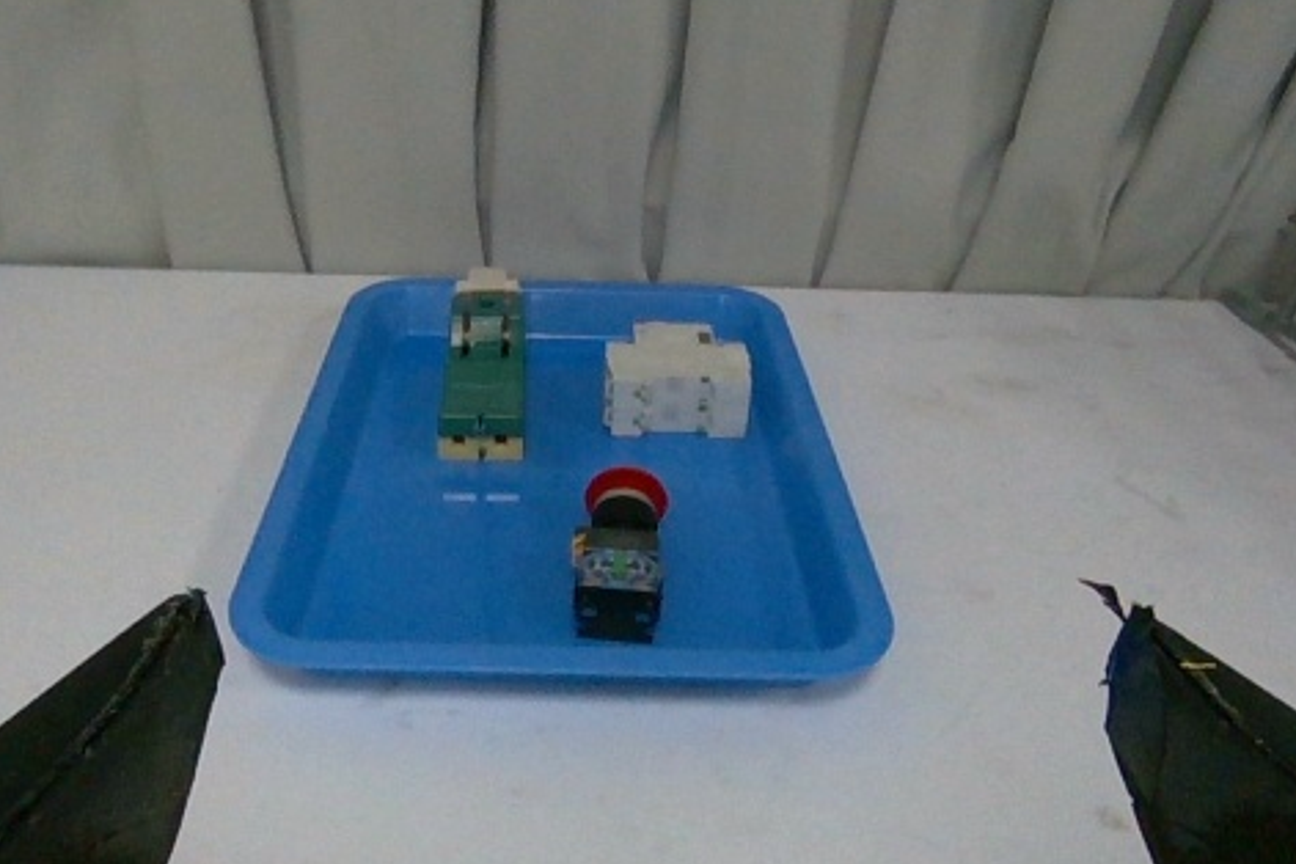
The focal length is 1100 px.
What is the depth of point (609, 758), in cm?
41.3
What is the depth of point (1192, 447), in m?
0.599
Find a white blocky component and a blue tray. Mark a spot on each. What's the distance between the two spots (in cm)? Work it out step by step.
White blocky component: pixel (672, 378), depth ~ 57.6 cm
Blue tray: pixel (397, 562), depth ~ 50.2 cm
Offset in the image plane ~ 15.8 cm
Depth offset = 57.6 - 50.2 = 7.4 cm
Distance = sqrt(offset in the image plane**2 + depth offset**2) = sqrt(15.8**2 + 7.4**2) = 17.4 cm
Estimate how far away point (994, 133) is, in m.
0.699
